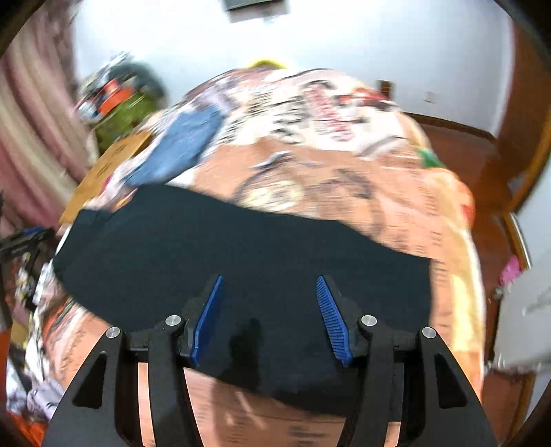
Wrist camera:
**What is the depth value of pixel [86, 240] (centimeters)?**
Approximately 33.4 cm

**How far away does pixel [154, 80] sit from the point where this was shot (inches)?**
Approximately 47.5 in

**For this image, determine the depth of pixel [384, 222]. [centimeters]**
Approximately 27.4 cm

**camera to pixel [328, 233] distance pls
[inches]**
Approximately 9.8 in

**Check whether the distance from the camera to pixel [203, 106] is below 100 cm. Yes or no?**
Yes

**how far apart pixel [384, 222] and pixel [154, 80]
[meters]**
Approximately 1.855 m

